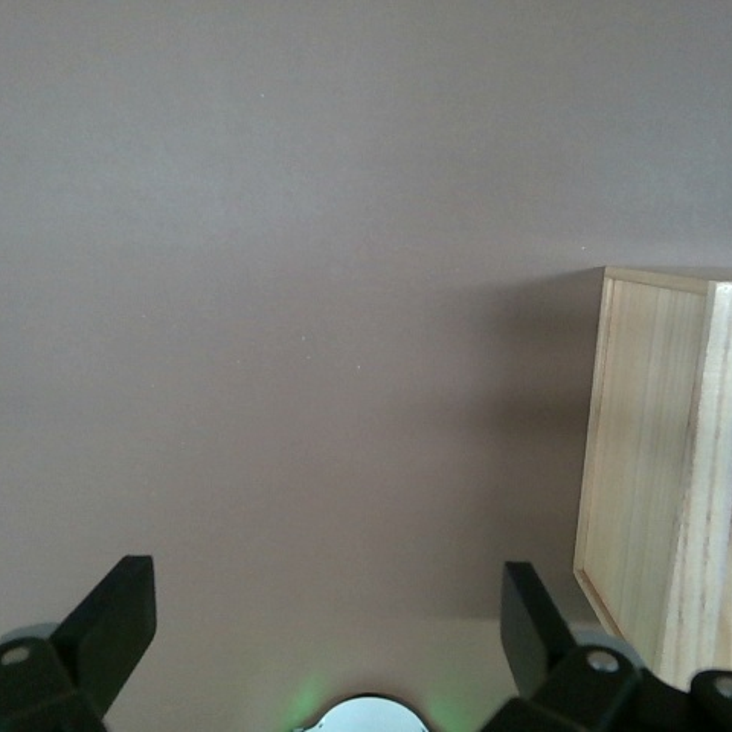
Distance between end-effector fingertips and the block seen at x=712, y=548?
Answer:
around 38.6 centimetres
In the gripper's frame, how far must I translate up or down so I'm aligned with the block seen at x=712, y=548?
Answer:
9.1 centimetres down
